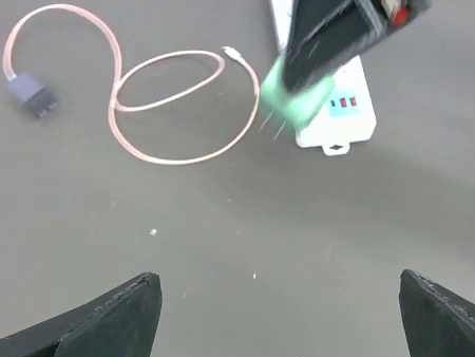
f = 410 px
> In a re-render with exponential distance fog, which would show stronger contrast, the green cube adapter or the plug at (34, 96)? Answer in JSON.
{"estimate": "the green cube adapter"}
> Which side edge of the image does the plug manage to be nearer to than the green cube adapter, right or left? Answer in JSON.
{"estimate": "left"}
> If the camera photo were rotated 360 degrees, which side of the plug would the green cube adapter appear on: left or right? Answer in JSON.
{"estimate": "right"}
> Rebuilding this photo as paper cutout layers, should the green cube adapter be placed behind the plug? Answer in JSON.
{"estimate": "no"}
